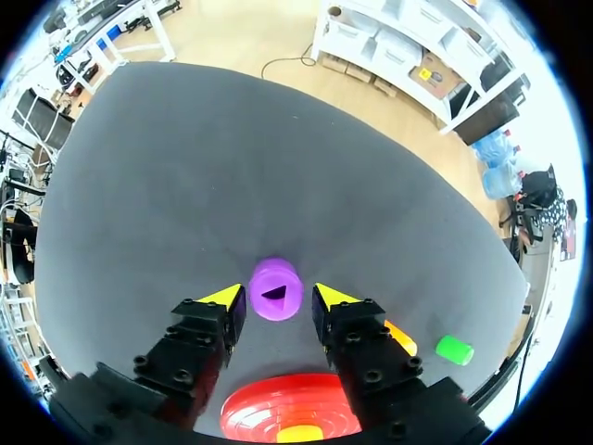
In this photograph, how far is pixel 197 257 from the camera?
150 millimetres

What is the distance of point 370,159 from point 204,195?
0.155m

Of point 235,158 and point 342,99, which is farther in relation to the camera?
point 342,99

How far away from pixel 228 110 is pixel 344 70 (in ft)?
4.205

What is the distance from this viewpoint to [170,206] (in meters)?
0.154

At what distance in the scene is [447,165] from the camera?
0.964 metres

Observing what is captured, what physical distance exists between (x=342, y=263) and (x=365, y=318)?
79 millimetres

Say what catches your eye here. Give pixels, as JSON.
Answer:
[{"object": "green cylinder", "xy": [454, 350]}, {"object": "orange cylinder", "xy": [401, 337]}]

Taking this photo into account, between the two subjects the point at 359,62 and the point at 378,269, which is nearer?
the point at 378,269

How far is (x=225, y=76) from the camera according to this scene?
0.177 m

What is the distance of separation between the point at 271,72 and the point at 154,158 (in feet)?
4.046

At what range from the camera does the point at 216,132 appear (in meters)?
0.166

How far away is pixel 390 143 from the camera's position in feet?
0.573

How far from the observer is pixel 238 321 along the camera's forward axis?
98 millimetres

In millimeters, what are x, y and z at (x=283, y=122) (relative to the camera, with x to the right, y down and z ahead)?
(-2, -88, 170)

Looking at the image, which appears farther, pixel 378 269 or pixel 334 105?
pixel 334 105

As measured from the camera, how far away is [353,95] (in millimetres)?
1006

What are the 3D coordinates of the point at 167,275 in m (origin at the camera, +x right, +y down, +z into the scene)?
(-0.104, 0.053, 0.146)
